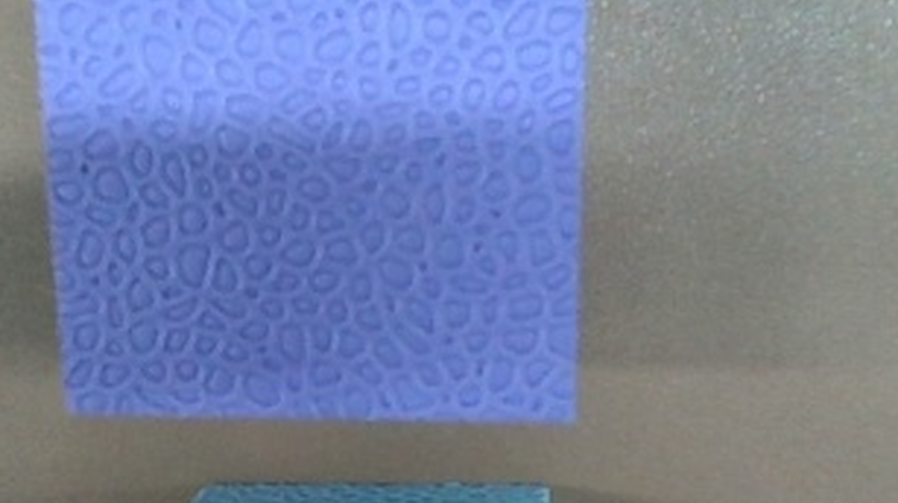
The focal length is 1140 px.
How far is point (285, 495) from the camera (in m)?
0.176
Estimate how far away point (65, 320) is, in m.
0.182
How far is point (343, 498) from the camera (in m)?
0.175
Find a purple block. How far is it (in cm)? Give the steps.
Pixel: (311, 74)
Endpoints: (48, 144), (580, 144)
Apparent size = 580 − 48 = 532 px
Physical size ≈ 8.1 cm
Depth = focal length × physical size / apparent size = 1140 × 8.1 / 532 = 17.4 cm
